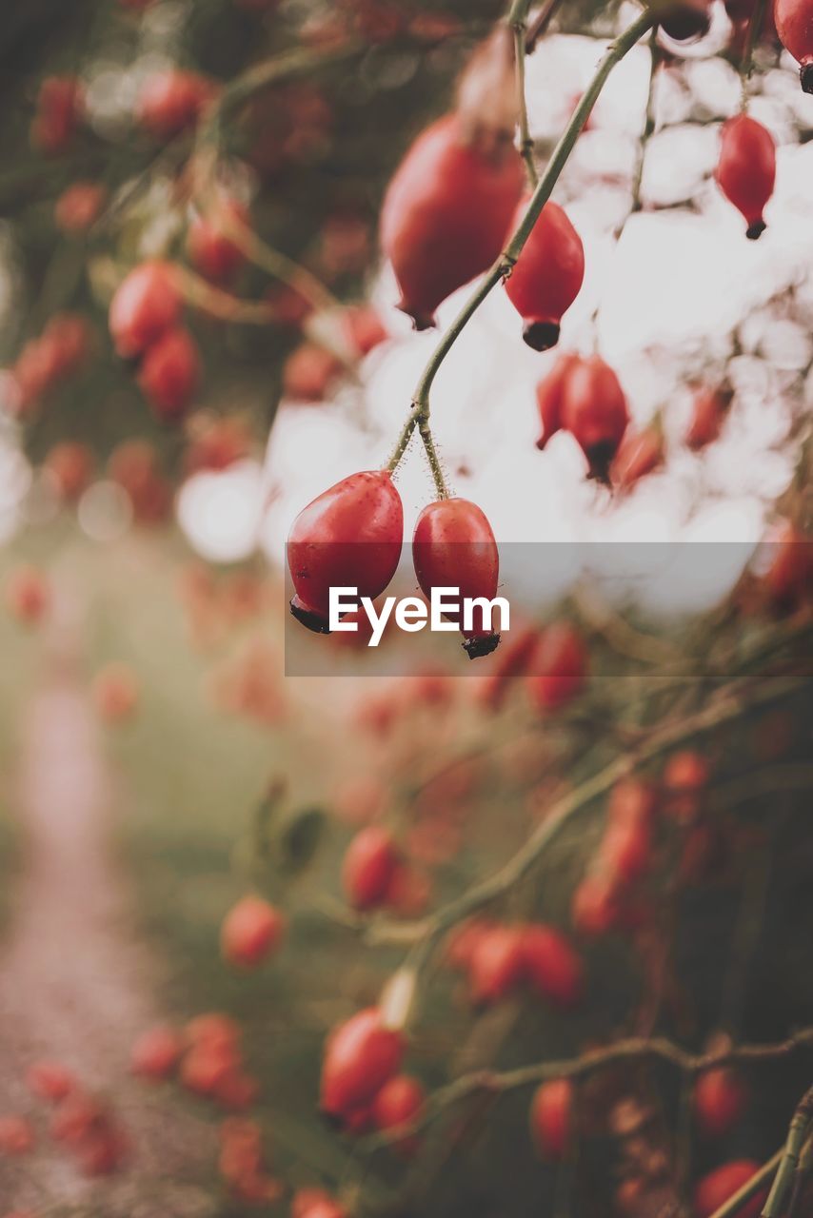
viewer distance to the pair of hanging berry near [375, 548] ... 168 mm
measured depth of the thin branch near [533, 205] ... 153 mm
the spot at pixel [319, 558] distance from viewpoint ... 170 mm
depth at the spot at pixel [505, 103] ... 165 mm
